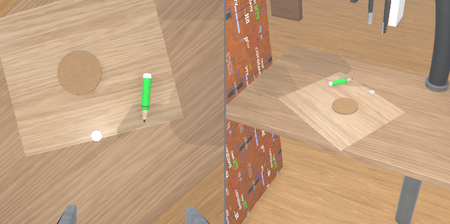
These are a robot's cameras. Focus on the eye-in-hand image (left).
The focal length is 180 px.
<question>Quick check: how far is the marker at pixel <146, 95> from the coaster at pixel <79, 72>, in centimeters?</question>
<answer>14 cm or so.</answer>
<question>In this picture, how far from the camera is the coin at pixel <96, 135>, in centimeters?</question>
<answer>Roughly 36 cm from the viewpoint.</answer>
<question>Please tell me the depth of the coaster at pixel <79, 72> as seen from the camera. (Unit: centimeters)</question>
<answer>Somewhere near 36 cm.</answer>
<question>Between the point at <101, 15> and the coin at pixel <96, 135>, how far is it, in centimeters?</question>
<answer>Straight line: 25 cm.</answer>
